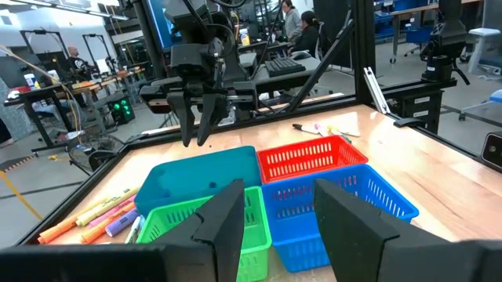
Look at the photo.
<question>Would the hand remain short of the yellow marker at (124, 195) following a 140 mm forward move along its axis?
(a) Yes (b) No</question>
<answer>a</answer>
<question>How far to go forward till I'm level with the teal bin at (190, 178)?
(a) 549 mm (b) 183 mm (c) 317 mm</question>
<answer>c</answer>
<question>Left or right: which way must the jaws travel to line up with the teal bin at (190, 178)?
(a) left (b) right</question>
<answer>a</answer>
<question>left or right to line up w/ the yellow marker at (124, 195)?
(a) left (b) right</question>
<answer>a</answer>
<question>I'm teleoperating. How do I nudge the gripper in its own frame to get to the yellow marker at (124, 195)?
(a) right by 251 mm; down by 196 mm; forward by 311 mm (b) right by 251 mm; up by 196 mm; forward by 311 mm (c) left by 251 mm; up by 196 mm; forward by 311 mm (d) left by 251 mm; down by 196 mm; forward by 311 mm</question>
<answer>d</answer>
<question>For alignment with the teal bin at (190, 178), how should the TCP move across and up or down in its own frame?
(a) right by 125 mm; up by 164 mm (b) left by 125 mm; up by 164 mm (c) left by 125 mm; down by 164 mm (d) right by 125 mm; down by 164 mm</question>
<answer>c</answer>
